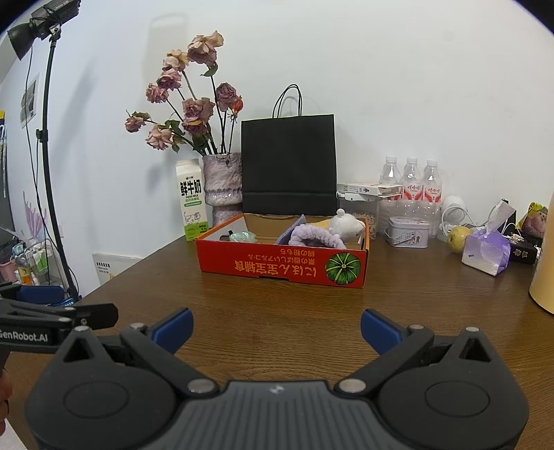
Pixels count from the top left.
Question: Quick one: the tin located at <407, 232> nearer the lens than the purple fuzzy headband located at <313, 237>? (Y/N)
Answer: N

Question: Which is nearer in depth, the black paper bag located at <289, 162> or the purple tissue pack located at <487, 250>? Answer in a sentence.
Answer: The purple tissue pack is closer to the camera.

Question: Would you say the pear located at <458, 238> lies more than 0.4 meters from where the camera is? (Y/N)
Answer: Y

Question: Based on this photo, what's the distance between the tin located at <407, 232> and the surface at <141, 232>? Tell me briefly.
Answer: Close to 1.004 meters.

Question: Looking at this photo, is the red cardboard box located at <280, 268> or the milk carton located at <192, 204> farther from where the picture was taken? Answer in a sentence.
Answer: The milk carton, it's more distant.

Question: What depth would a depth sensor at the camera report for the white plush toy located at <348, 223>? Tell me briefly.
Answer: Maybe 0.440 meters.

